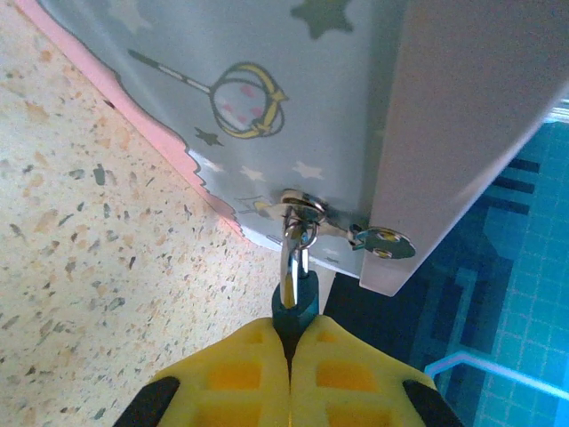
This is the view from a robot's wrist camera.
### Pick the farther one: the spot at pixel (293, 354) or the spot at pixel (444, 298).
The spot at pixel (444, 298)

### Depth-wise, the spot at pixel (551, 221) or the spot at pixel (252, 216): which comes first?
The spot at pixel (252, 216)

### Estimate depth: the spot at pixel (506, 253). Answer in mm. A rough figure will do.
635 millimeters

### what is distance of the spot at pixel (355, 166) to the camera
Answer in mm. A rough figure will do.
61 millimeters

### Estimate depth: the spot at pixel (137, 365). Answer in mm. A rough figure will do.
114 millimeters

